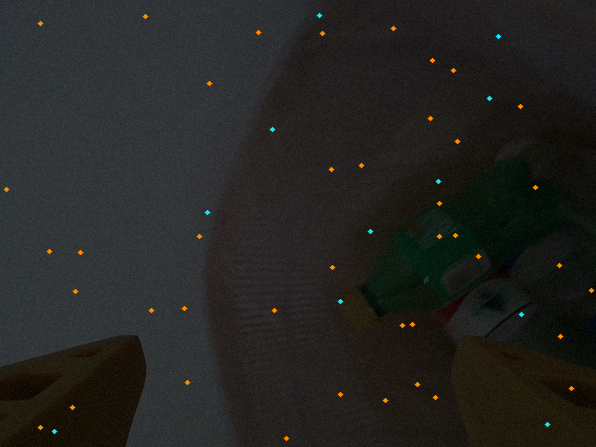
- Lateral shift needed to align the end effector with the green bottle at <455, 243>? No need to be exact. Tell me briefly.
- Estimate: 0.10 metres right.
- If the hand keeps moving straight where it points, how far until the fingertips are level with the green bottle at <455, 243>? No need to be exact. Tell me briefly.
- 0.13 metres in the pointing direction.
